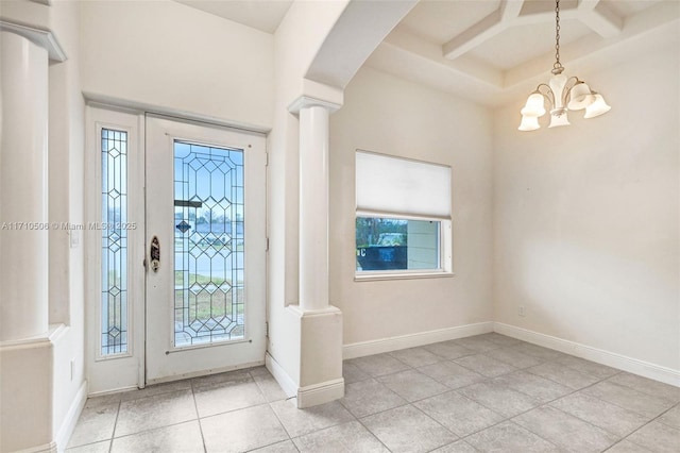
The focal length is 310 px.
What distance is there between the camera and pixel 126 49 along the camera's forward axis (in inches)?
94.1

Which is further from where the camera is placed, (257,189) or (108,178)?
(257,189)

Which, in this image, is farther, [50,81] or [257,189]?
[257,189]

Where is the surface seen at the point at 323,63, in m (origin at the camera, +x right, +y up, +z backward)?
(-0.12, 1.19, -2.29)

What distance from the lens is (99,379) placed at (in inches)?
95.0

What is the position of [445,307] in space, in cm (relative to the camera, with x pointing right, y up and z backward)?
(131, -101, -388)

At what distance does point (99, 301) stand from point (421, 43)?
371 centimetres

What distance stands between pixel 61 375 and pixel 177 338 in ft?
2.95

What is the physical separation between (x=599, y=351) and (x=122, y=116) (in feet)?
16.3

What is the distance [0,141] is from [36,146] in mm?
137

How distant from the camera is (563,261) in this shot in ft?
11.6

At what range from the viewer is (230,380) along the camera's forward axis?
2.71 metres

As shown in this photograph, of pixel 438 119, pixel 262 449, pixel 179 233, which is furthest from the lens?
pixel 438 119

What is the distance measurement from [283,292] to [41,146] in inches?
71.3

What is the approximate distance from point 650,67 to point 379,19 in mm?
2830

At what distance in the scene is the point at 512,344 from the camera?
12.4 feet

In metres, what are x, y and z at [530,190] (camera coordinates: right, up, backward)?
(2.35, 0.44, -3.87)

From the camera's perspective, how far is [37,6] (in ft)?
5.58

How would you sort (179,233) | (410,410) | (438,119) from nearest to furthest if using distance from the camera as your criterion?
(410,410) → (179,233) → (438,119)

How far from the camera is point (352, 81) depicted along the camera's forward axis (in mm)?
3287

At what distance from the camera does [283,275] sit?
2.67m

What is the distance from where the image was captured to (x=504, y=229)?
4176 millimetres

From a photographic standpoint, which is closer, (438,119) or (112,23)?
(112,23)
